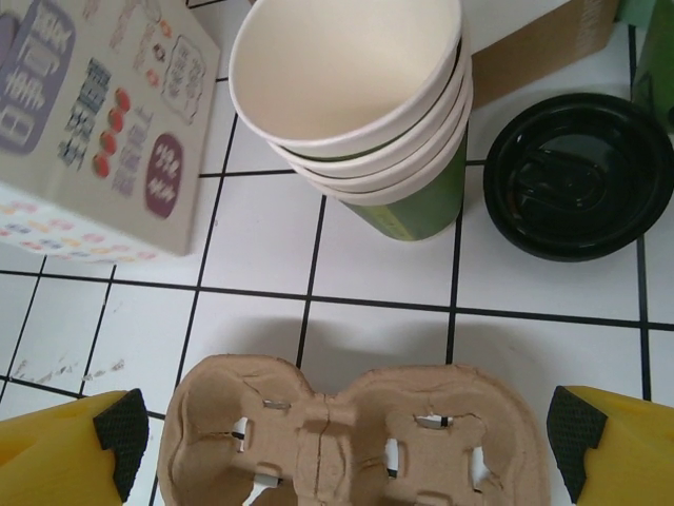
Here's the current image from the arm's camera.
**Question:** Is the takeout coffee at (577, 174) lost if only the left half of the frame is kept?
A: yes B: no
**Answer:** A

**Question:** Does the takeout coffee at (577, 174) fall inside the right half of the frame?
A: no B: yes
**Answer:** B

